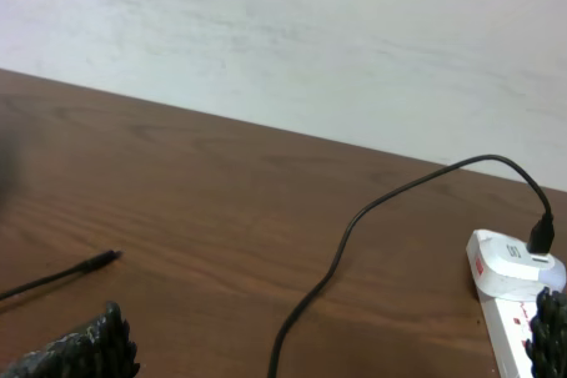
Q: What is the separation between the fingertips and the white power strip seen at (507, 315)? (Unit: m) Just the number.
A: 0.276
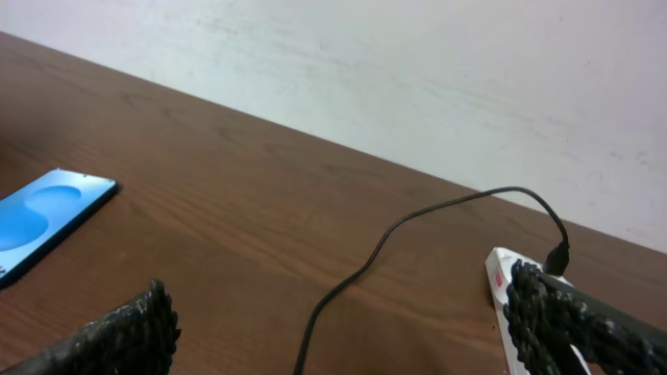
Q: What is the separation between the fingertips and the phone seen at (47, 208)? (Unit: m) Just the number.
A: 0.348
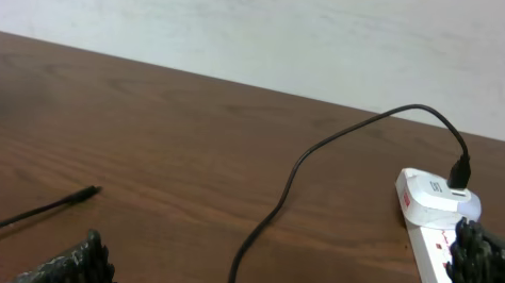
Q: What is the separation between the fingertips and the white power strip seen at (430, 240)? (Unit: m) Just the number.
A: 0.276
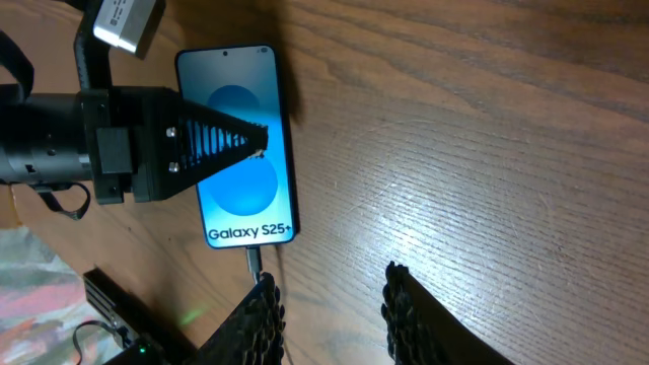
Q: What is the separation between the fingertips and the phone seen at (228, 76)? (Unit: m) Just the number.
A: 0.193
